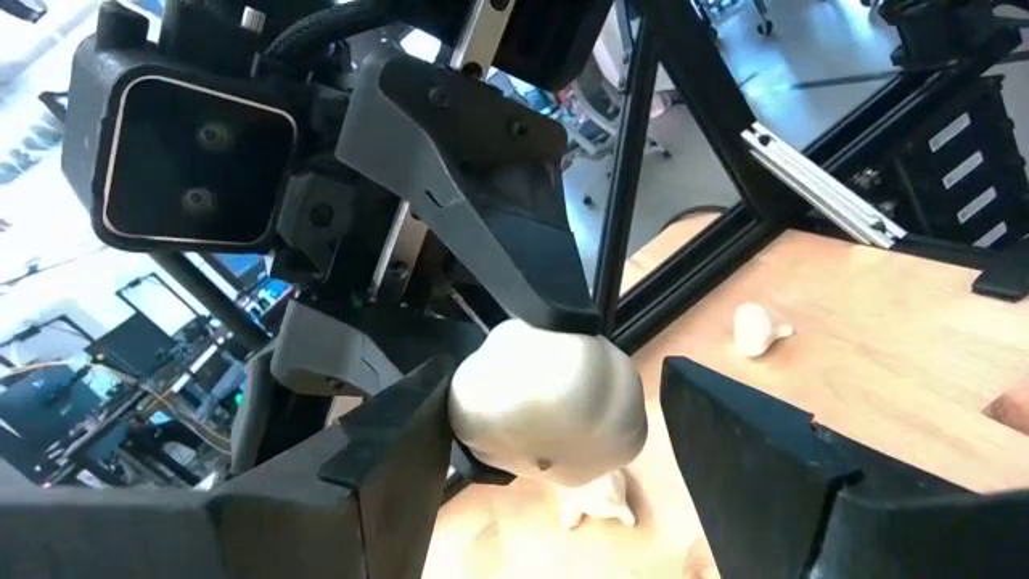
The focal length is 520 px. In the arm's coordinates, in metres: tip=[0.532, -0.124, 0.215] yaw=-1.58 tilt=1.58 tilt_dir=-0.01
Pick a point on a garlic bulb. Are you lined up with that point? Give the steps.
Garlic bulb: pixel (547, 398)
Where the gripper would land, going straight down: (566, 385)
Offset right in the image ~ 0.001 m
Offset up in the image ~ -0.022 m
Image right, in the arm's axes = (cos(yaw), sin(yaw)) = (cos(-1.58), sin(-1.58)) = (-0.009, -1.000)
Image up, in the arm's axes = (-sin(yaw), cos(yaw)) = (1.000, -0.009)
Move = offset right * image right + offset up * image up = 0.001 * (-0.009, -1.000) + (-0.022) * (1.000, -0.009) = (-0.022, -0.001) m
New position = tip + move = (0.532, -0.124) + (-0.022, -0.001) = (0.510, -0.125) m
Distance to move = sqrt((-0.022)**2 + (-0.001)**2) = 0.022 m
Lined up (within 0.02 m)? 0.022 >= 0.02, so no
